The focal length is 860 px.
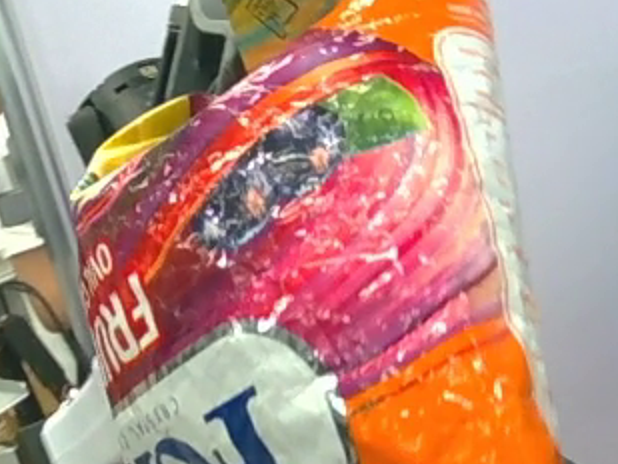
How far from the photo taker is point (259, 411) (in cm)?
10.3

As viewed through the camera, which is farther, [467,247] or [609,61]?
[609,61]

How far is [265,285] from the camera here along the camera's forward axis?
0.103 meters

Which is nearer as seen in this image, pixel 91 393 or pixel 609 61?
pixel 91 393

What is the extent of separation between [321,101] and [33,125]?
2.391ft

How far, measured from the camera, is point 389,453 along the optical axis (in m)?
0.092

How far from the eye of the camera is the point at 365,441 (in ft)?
0.308

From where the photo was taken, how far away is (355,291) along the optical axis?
0.098 metres

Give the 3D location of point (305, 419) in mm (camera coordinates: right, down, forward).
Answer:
(-1, 22, 99)

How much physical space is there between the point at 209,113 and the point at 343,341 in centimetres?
3.8

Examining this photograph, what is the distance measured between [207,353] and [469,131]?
0.042m

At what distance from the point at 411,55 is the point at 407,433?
0.049 metres

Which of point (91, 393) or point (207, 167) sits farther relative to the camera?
point (91, 393)

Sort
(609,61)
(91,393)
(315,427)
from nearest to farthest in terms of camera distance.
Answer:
1. (315,427)
2. (91,393)
3. (609,61)

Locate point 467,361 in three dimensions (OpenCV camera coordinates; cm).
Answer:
(1.6, 1.4, 9.2)

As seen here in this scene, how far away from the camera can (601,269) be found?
0.655 m

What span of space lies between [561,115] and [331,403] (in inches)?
22.88

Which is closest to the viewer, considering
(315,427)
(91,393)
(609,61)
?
(315,427)

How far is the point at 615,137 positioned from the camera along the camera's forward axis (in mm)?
634

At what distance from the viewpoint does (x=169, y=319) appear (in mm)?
112

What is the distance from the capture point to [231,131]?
11.0 centimetres

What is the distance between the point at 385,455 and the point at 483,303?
0.020m

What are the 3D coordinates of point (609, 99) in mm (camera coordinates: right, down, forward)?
(203, -89, 630)
